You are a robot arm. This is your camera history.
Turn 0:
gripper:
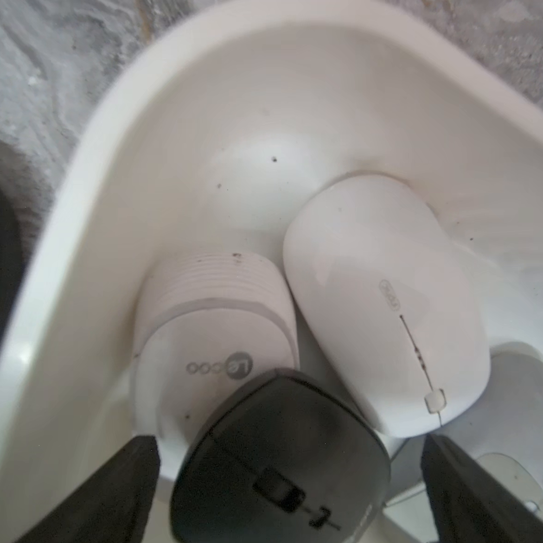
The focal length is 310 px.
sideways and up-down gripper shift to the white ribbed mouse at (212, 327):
left by 3 centimeters; up by 3 centimeters
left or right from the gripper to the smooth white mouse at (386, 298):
right
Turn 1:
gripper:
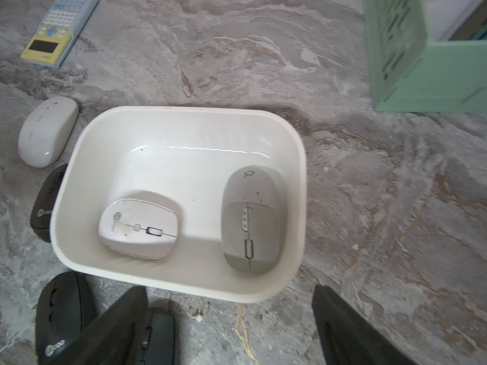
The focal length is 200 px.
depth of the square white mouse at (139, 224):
23 centimeters
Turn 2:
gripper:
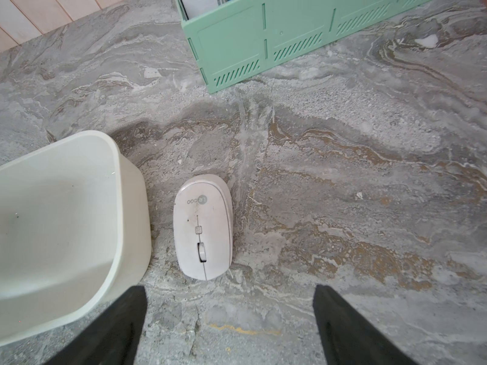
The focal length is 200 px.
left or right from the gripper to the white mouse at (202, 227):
left
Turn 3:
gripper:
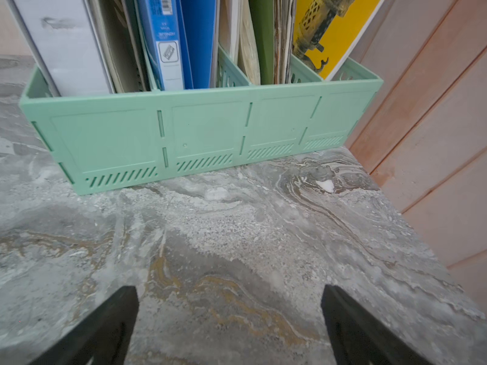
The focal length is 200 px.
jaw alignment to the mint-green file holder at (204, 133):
left by 3 centimeters; up by 4 centimeters
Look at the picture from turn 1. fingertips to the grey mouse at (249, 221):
11 centimeters
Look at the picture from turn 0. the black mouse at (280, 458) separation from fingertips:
1 centimeter
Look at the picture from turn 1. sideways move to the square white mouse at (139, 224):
left by 11 centimeters
